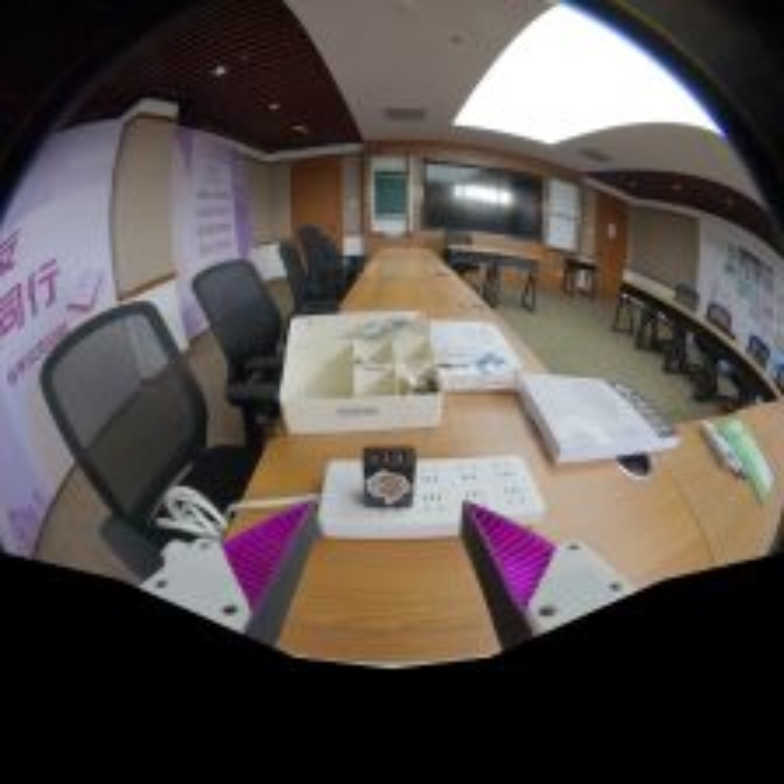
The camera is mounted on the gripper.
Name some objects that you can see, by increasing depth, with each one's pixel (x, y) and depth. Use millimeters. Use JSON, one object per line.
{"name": "black cube charger", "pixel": [390, 474], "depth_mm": 245}
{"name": "white power strip", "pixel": [502, 484], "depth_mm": 286}
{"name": "thick white book", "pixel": [575, 418], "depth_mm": 385}
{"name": "beige storage box", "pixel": [369, 369], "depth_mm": 418}
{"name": "thick white book", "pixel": [470, 355], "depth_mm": 545}
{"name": "black mesh office chair", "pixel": [232, 295], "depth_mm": 1044}
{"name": "black mesh office chair", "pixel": [306, 299], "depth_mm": 1759}
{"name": "black mesh office chair", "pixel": [327, 274], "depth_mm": 2282}
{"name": "black mesh office chair", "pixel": [337, 257], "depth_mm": 2691}
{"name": "large black television screen", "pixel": [456, 197], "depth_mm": 4301}

